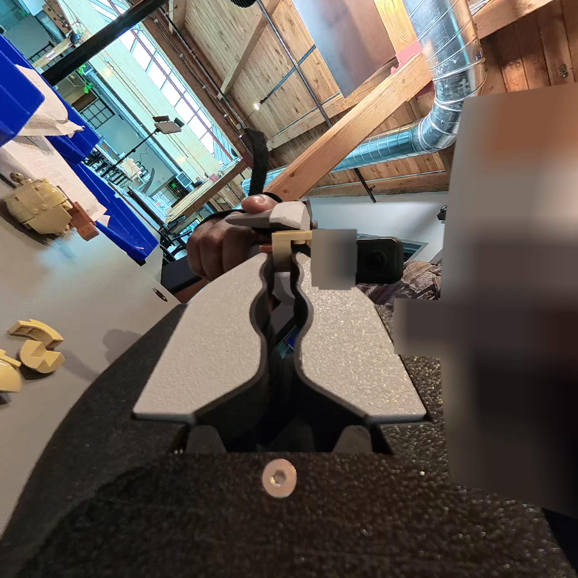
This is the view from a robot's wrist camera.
Work out how far pixel <152, 396> is from the camera's viewpoint. [mm] Leave out the unit. 66
In the actual world, pixel <464, 22> is how far from pixel <152, 396>, in mm? Leave out the unit. 2240
Let me know the depth of pixel <62, 5>. [mm] Leave out the unit. 4464
What distance separates pixel <464, 22> from the camera, in mm? Leave out the unit. 1502
Where along the depth axis is pixel <411, 288>, counting from the camera, in mm? Leave out the unit. 900
farther from camera: pixel <106, 372> or pixel <173, 266>? pixel <173, 266>
Is pixel <216, 414> less than 30 mm from the camera? Write 1 for yes and 0 for no. 0
Estimate, in the real 3D scene, the distance from pixel <216, 414> to pixel <62, 5>. [mm] Leave out the unit. 7339
